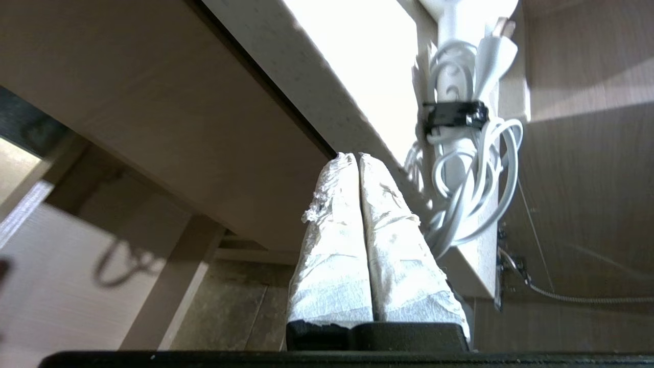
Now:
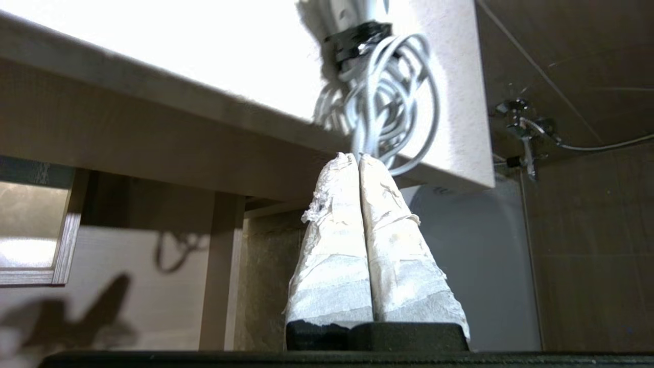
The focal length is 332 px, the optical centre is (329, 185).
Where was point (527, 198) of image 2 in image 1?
[477, 328]
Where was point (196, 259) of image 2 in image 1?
[141, 282]
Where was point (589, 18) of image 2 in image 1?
[580, 181]
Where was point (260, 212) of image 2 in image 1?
[228, 255]
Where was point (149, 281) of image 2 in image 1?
[78, 288]
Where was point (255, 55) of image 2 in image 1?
[382, 89]
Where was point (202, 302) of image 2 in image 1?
[123, 334]
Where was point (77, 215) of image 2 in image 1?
[49, 186]
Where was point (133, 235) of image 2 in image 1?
[86, 231]
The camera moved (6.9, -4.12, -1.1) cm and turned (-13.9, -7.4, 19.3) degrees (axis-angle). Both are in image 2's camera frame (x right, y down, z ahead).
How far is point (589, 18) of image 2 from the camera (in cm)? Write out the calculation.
Match in image 1: (580, 181)
Lens distortion: small
Corrected for the turn = (580, 181) rotated by (13.9, 7.4, -19.3) degrees = (642, -15)
Disparity in x = 642 - 589 = 53 px
Pixels from centre = 642 - 329 = 313 px
Depth = (focal length × move right - pixels from centre × move ahead) / disparity = (332 × 6.9 - 313 × (-1.1)) / 53 = (2290.8 - (-344.3)) / 53 = 2635.1 / 53 = 49.7 cm
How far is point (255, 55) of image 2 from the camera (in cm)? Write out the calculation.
Match in image 1: (382, 89)
Lens distortion: small
Corrected for the turn = (382, 89) rotated by (13.9, 7.4, -19.3) degrees = (380, -32)
Disparity in x = 380 - 255 = 125 px
Pixels from centre = 380 - 329 = 51 px
Depth = (focal length × move right - pixels from centre × move ahead) / disparity = (332 × 6.9 - 51 × (-1.1)) / 125 = (2290.8 - (-56.1)) / 125 = 2346.9 / 125 = 18.8 cm
